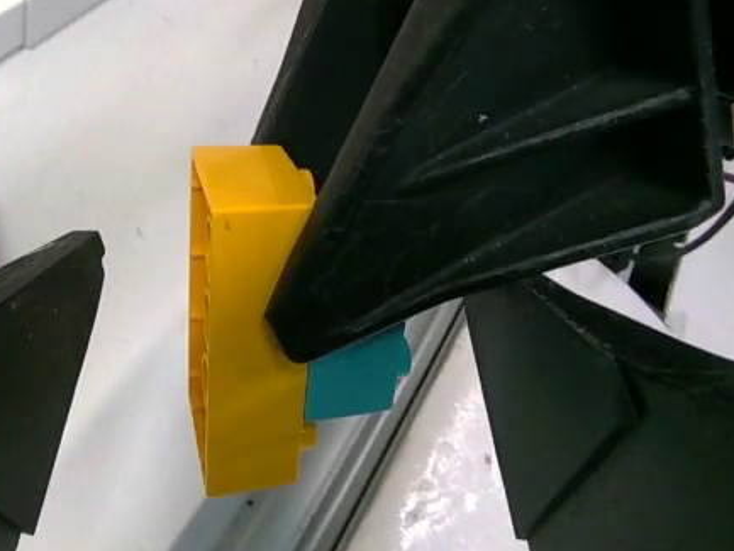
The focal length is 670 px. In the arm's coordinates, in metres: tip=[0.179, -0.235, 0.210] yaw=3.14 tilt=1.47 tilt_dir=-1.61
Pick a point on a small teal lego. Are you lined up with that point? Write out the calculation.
Small teal lego: pixel (351, 380)
Where the gripper would land if it went straight down: (277, 253)
Error right in the image ≈ 0.013 m
Error up in the image ≈ -0.029 m
Image right, in the arm's axes = (cos(yaw), sin(yaw)) = (cos(3.14), sin(3.14)) = (-1.000, 0.002)
Image up, in the arm's axes = (-sin(yaw), cos(yaw)) = (-0.002, -1.000)
Move = error right × image right + error up × image up = 0.013 × (-1.000, 0.002) + (-0.029) × (-0.002, -1.000) = (-0.013, 0.029) m
Target = tip + move = (0.179, -0.235) + (-0.013, 0.029) = (0.166, -0.206) m
Length of the move = √((-0.013)² + 0.029²) = 0.032 m
Lined up (within 0.02 m)? 0.032 ≥ 0.02, so no
